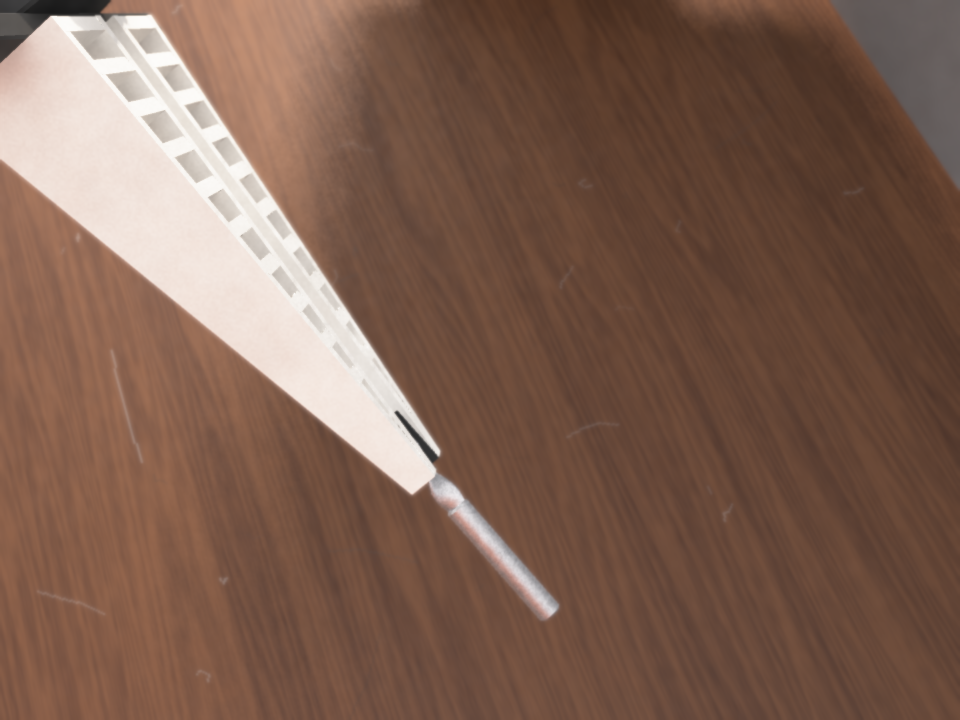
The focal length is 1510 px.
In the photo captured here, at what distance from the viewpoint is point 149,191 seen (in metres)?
0.290

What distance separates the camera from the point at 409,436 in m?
0.322

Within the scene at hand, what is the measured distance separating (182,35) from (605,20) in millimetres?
185

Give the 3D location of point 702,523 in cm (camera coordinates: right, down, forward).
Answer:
(7.8, 5.7, 53.0)

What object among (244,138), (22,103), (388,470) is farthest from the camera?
(244,138)

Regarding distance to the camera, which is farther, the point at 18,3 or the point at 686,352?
the point at 686,352

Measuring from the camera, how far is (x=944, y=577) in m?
0.518

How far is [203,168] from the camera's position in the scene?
0.310 m

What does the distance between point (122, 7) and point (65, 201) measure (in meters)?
0.407

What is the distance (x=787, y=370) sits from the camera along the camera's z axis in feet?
1.850

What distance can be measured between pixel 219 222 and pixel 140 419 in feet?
0.899

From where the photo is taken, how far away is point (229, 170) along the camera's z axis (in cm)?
32.4

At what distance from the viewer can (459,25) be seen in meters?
0.661

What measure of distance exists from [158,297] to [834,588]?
10.77 inches

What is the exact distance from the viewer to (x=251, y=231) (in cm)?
31.2

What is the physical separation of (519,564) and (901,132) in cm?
36.5

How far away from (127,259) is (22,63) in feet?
0.137

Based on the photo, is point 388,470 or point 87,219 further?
point 388,470

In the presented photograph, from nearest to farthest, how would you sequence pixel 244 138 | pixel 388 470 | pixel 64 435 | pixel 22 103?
pixel 22 103
pixel 388 470
pixel 64 435
pixel 244 138

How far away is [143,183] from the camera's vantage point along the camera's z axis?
0.290 metres

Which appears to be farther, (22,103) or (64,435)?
(64,435)

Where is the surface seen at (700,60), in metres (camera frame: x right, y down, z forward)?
(0.095, -0.128, 0.649)

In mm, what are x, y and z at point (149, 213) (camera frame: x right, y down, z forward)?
(-64, -28, 292)
